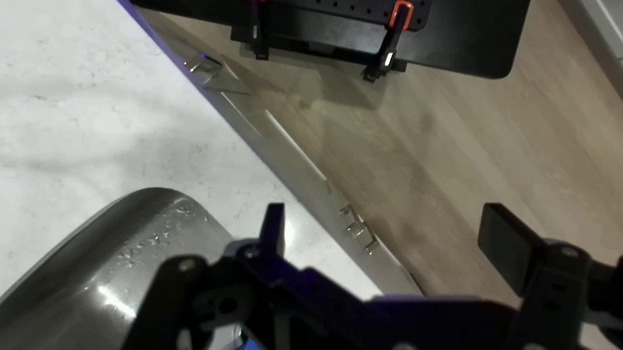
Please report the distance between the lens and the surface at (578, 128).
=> 147.4 cm
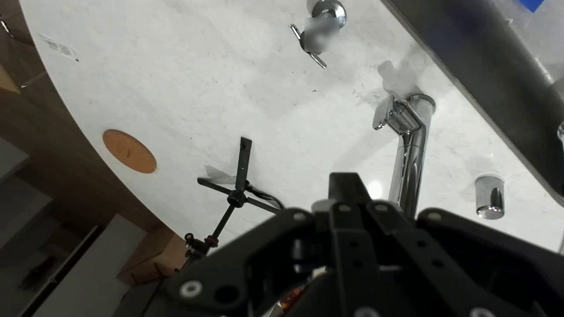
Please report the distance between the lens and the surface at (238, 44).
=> 55.2 cm
